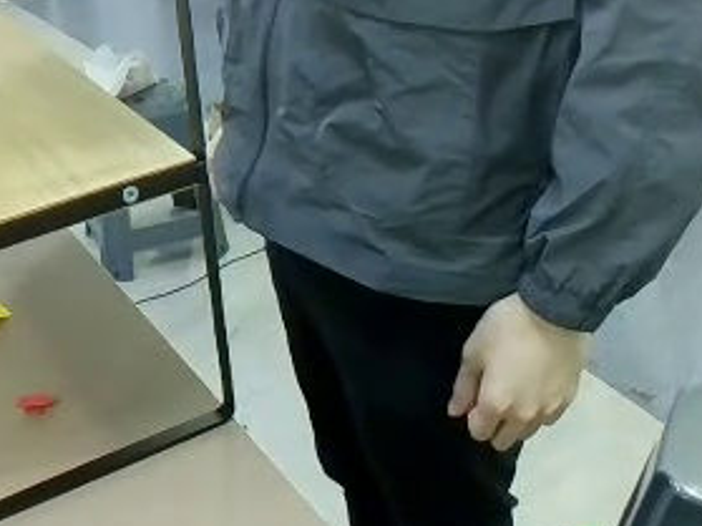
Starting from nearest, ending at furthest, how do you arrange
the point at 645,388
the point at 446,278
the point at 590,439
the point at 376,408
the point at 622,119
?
the point at 622,119, the point at 446,278, the point at 376,408, the point at 590,439, the point at 645,388

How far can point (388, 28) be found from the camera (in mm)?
580

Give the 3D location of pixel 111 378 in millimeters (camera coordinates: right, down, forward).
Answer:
(-146, 71, 538)

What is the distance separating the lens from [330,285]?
2.465 feet

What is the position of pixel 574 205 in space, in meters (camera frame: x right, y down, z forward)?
(0.130, -0.034, 0.513)

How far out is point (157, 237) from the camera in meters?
2.31

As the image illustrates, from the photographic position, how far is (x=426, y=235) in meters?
0.64

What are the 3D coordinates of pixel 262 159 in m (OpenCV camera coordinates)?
(-0.069, -0.082, 0.713)

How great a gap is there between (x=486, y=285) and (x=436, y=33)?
0.608 feet

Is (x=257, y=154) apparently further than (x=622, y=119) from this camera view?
Yes

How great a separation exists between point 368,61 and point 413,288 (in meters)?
0.17

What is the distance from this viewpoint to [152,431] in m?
0.50

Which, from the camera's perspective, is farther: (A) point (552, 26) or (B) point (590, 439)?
(B) point (590, 439)

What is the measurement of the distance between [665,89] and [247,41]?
13.50 inches

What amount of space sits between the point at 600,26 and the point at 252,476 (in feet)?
1.02

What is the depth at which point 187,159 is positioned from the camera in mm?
417

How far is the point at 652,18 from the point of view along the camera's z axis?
464mm

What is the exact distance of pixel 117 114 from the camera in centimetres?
47.0

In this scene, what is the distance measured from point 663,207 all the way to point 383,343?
0.29 meters

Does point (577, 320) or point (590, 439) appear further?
point (590, 439)

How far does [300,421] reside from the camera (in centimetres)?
174.7

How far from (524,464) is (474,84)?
1.17 meters

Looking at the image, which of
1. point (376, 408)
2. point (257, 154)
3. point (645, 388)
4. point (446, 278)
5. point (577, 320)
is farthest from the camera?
point (645, 388)
